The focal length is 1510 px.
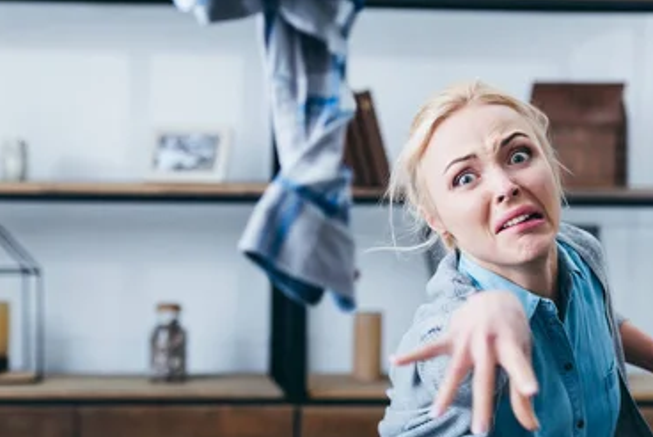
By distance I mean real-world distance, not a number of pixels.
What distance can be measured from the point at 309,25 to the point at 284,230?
0.68ft

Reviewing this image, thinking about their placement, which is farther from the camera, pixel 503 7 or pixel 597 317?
pixel 503 7

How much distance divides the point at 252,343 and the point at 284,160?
2463 millimetres

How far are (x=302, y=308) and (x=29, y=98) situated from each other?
0.93 meters

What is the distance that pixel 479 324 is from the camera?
133 centimetres

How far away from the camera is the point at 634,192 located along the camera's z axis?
362 centimetres

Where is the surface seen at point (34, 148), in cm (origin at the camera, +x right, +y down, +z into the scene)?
(-75, -18, 388)

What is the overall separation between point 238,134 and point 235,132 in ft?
0.03

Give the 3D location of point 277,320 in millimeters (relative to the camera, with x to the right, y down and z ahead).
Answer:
(-123, 257, 3823)

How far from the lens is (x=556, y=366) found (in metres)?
1.78

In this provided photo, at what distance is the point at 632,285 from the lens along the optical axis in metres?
4.01

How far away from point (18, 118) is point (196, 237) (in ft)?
1.78

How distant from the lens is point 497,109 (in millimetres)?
1789

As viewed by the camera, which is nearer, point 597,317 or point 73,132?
point 597,317

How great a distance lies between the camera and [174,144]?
3.73 metres

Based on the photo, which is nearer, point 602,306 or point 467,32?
point 602,306

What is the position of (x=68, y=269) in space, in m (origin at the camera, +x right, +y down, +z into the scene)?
(-0.66, 0.13, 3.91)

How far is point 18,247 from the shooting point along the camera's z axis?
3898 mm

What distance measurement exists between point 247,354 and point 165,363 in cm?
31

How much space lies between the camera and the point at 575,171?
3.70 metres

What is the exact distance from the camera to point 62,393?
3544 millimetres
